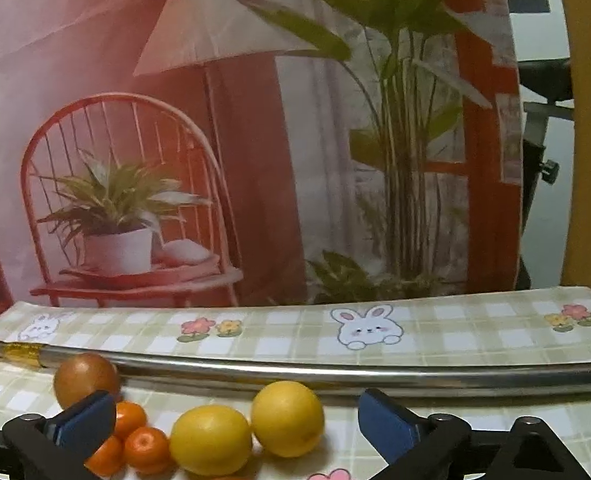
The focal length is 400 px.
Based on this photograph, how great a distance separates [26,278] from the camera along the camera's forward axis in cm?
72.4

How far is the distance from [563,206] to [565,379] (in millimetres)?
740

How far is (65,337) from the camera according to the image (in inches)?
18.56

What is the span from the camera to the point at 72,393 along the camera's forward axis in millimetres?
297

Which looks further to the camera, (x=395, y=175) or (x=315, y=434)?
(x=395, y=175)

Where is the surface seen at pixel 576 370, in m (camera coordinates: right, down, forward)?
(0.253, 0.100, 0.277)

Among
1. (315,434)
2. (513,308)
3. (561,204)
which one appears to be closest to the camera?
(315,434)

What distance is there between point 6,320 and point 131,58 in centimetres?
48.5

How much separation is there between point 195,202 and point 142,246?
0.435 ft

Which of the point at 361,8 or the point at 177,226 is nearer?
the point at 361,8

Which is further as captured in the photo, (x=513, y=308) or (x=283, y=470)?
(x=513, y=308)

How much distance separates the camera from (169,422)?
0.32 metres

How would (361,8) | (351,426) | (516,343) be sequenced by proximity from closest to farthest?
(351,426) → (516,343) → (361,8)

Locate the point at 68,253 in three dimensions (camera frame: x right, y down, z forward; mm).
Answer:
(-442, 16, 702)

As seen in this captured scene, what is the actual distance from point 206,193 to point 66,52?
0.36m

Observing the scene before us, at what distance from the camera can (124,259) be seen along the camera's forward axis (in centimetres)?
70.0

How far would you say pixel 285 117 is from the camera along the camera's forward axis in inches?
23.71

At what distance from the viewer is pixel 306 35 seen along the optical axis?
0.55 meters

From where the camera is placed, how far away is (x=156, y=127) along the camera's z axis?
2.006ft

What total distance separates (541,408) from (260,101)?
21.20 inches

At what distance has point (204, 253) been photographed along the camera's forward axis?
69.4cm

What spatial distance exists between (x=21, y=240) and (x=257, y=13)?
0.63 meters

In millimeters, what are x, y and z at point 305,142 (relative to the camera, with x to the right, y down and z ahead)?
(18, -152, 615)
